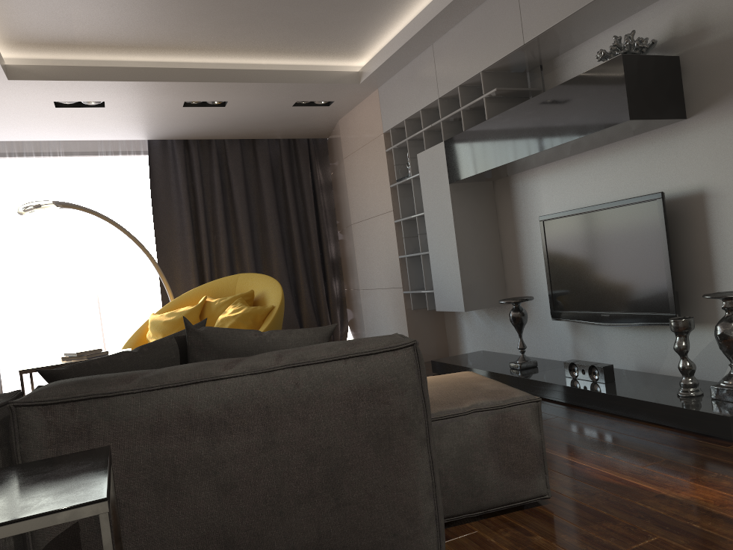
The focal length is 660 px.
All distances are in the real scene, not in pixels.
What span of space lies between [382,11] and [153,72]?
182 cm

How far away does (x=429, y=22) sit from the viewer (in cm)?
439

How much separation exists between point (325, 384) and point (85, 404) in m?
0.59

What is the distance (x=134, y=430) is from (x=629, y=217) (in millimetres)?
2745

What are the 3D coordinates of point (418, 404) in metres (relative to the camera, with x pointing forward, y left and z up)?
(1.85, -0.15, -0.37)

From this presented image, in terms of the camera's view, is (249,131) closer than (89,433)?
No

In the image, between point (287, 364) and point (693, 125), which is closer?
point (287, 364)

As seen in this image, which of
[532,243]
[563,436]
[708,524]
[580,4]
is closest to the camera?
[708,524]

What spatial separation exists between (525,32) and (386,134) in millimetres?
2303

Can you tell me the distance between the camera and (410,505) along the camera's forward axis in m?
1.82

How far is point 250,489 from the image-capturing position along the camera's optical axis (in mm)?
1723

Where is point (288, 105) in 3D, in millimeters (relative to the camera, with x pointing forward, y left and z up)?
(6213, 719, 1573)

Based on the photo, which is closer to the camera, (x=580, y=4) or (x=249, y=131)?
(x=580, y=4)

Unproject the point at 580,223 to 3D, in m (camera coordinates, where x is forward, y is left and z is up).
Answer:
(3.85, -1.29, 0.31)

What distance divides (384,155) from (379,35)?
45.3 inches

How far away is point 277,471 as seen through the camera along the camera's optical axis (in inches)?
68.5

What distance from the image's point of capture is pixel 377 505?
179cm

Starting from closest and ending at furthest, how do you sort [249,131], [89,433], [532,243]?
[89,433] < [532,243] < [249,131]

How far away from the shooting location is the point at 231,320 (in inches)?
213

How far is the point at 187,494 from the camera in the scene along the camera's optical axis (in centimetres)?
170

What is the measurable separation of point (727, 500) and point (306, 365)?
144cm

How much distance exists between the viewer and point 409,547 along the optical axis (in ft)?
5.98

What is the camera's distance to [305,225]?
7.91 m
